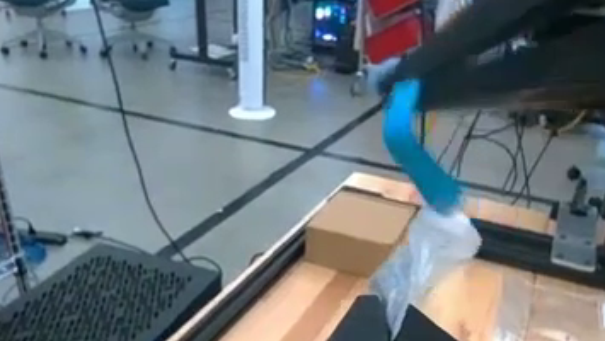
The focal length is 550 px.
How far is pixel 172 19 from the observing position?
5.071 meters

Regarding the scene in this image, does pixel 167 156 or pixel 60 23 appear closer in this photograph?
pixel 167 156

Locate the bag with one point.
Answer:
[438,251]

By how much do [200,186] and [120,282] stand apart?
1712 mm

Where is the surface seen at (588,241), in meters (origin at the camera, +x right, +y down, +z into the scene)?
(0.359, 0.088, 0.667)

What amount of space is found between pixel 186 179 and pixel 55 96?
1.678 m

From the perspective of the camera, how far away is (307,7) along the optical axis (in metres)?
4.678

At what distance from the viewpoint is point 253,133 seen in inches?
128.06

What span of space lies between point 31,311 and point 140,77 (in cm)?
376.8

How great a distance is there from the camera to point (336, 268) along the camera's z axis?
2.105ft

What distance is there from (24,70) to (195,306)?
4.225m

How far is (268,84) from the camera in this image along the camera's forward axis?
4.272 m

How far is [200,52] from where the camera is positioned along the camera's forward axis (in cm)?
436.2

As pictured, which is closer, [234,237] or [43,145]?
[234,237]

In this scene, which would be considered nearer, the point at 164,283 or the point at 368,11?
the point at 164,283

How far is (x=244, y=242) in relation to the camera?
213.1 centimetres

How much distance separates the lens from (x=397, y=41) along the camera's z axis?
12.108 feet

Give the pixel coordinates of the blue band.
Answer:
(413,159)

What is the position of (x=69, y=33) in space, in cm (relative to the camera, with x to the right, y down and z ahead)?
(-199.9, -116.3, 498.8)
